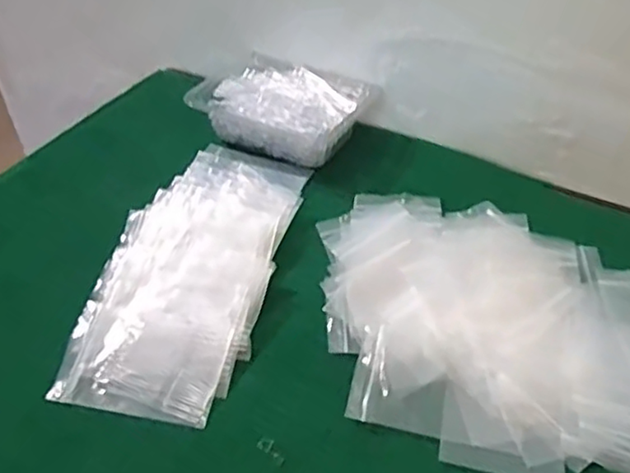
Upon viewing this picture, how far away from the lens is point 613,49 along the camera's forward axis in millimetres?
576

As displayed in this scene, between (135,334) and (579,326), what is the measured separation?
340 millimetres

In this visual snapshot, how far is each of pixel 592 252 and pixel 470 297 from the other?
135mm

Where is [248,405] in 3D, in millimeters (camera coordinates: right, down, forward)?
(-48, 121, 467)

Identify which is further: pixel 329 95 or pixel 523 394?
pixel 329 95

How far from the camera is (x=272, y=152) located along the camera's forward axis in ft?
2.199

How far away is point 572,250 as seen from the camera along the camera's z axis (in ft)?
1.803

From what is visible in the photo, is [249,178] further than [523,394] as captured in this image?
Yes

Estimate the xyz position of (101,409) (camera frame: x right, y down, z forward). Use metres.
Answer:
(-0.153, 0.124, 0.468)

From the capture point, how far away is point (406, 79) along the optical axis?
2.221 ft

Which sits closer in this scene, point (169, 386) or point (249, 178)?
point (169, 386)

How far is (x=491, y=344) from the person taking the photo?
48.3cm

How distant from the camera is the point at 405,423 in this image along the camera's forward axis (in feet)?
1.469

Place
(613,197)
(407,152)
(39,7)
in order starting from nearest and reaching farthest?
(613,197) < (407,152) < (39,7)

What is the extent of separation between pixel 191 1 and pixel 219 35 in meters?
0.065

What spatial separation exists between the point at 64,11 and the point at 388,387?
2.898 feet

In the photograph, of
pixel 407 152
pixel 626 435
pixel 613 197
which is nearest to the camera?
pixel 626 435

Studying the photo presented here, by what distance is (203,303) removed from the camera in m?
0.514

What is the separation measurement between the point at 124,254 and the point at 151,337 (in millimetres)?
87

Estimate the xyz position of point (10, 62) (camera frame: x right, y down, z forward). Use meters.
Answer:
(-0.486, -0.278, 1.044)

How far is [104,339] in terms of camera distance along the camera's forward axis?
19.30 inches

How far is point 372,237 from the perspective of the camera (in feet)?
1.808

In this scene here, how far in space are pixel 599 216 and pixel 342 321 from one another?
0.304m
